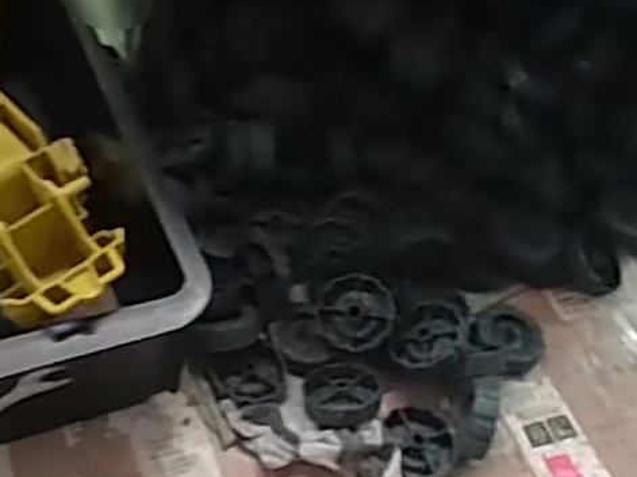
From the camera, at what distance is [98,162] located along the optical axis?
0.483 metres

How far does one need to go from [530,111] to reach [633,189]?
7.8 cm

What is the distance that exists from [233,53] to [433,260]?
0.164 metres

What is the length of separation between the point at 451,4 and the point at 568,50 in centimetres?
7.3

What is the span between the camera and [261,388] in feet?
1.520

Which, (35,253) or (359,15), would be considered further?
(359,15)

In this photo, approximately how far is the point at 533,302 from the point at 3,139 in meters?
0.314

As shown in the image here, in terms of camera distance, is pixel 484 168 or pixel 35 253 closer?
pixel 35 253

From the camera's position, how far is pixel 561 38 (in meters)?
0.566

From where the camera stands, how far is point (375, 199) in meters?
0.538

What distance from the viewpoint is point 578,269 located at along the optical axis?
1.755 ft

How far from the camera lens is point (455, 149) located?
55.4 cm

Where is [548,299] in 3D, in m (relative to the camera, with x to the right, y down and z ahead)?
(0.130, 0.035, 0.548)

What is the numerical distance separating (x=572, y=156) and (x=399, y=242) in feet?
0.413

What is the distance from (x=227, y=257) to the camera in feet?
1.627

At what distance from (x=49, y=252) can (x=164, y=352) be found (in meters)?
0.078

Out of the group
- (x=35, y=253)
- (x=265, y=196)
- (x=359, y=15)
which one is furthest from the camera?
(x=359, y=15)

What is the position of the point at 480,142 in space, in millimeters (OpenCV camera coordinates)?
(93, -56, 553)

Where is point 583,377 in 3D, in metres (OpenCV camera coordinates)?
(0.142, 0.076, 0.521)

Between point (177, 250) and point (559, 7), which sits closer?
point (177, 250)

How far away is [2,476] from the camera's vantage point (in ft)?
1.361

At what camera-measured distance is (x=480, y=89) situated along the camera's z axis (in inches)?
22.12

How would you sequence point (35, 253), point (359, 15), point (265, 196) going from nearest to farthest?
point (35, 253) < point (265, 196) < point (359, 15)
